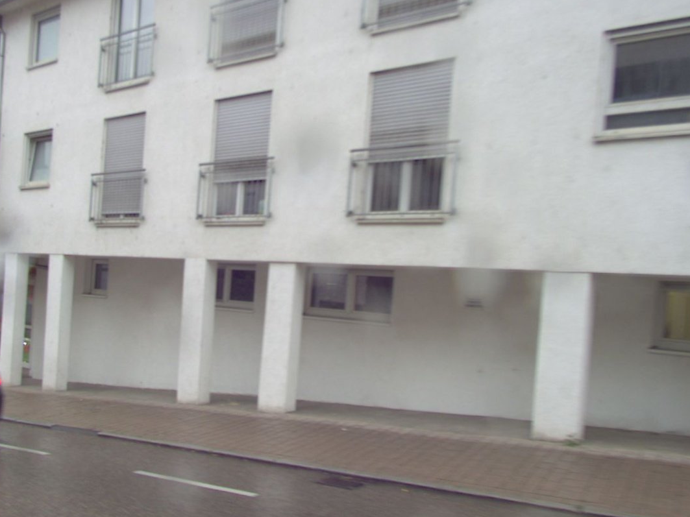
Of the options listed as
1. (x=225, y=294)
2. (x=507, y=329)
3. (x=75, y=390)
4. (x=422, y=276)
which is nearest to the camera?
(x=507, y=329)

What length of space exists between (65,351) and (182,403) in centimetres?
401

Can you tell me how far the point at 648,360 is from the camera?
932 centimetres

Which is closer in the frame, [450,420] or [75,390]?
[450,420]

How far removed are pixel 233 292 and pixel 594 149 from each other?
301 inches

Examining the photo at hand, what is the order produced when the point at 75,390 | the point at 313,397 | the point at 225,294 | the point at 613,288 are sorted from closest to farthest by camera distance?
1. the point at 613,288
2. the point at 313,397
3. the point at 225,294
4. the point at 75,390

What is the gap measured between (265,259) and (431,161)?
122 inches

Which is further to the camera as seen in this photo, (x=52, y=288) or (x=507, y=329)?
(x=52, y=288)

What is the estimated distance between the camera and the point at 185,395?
11377 mm

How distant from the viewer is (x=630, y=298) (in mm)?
9505

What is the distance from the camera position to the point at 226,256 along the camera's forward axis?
11.2 m

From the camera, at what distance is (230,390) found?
42.2ft

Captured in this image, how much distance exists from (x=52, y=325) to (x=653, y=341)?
37.4 ft

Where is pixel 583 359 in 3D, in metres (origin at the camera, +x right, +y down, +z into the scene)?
(2.80, 1.18, 8.22)

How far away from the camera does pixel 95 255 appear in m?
13.0

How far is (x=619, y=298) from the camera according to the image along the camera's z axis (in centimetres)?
957

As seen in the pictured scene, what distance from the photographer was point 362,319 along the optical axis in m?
11.8

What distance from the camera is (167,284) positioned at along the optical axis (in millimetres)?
13994

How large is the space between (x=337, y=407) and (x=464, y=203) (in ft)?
14.3

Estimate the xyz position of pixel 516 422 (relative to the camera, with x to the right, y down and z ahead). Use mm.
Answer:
(2508, 2393, 10026)

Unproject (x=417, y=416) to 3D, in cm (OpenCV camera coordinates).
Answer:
(113, 247, 1060)

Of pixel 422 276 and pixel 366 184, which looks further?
pixel 422 276

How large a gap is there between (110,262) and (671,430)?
1170 centimetres
